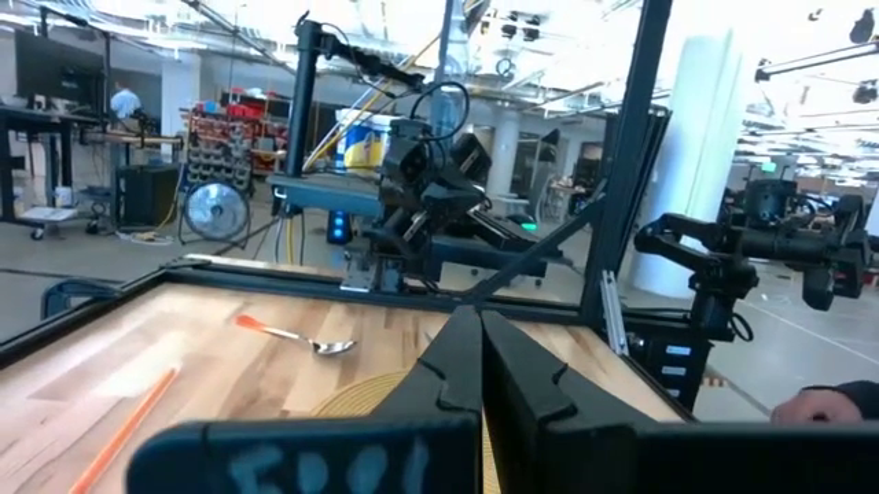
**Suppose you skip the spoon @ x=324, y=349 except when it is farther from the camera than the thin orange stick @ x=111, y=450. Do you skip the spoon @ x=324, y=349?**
no

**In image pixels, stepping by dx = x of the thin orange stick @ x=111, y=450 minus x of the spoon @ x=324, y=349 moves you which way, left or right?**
left

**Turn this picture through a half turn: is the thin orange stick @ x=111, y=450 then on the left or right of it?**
right

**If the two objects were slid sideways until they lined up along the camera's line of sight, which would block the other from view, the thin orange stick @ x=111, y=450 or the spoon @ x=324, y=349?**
the thin orange stick

